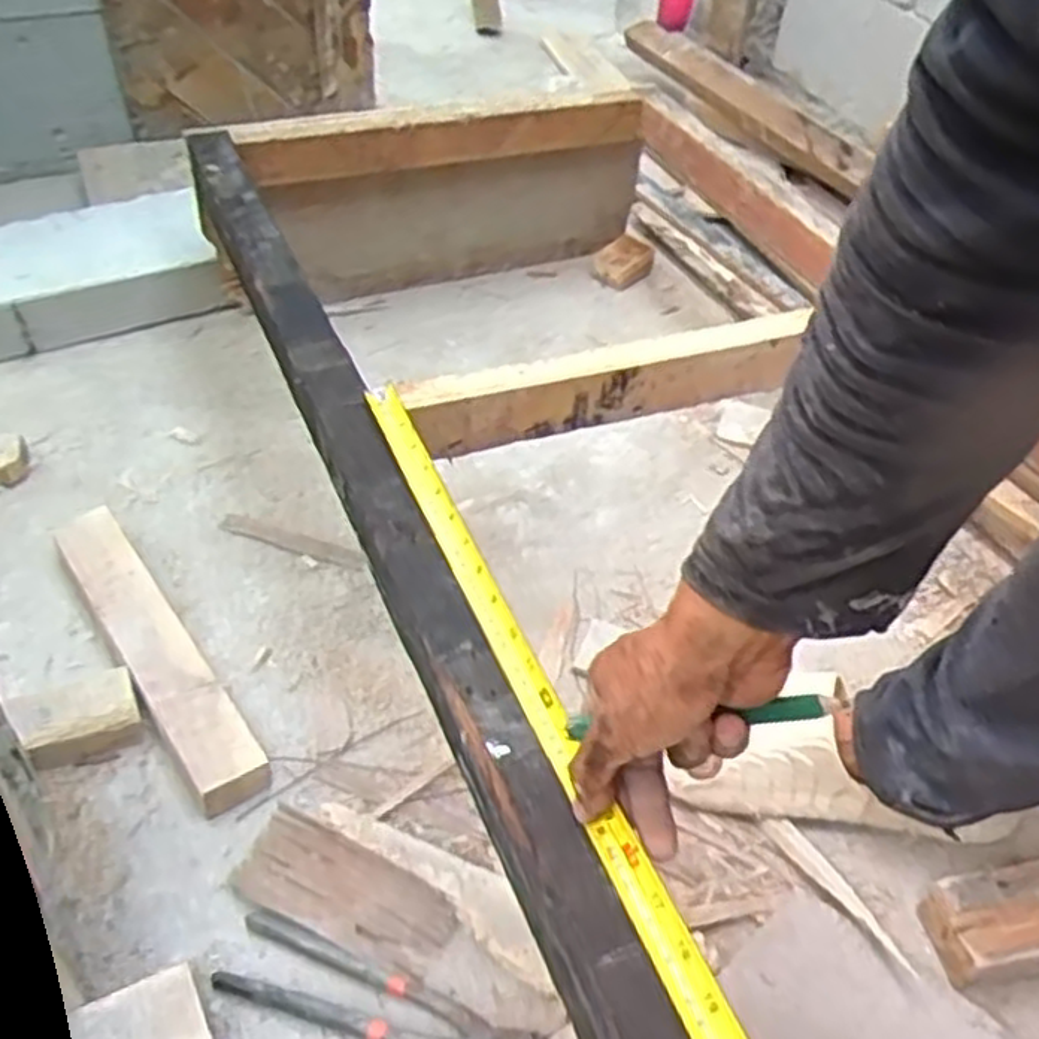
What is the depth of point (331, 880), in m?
0.725
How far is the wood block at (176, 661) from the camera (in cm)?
87.7
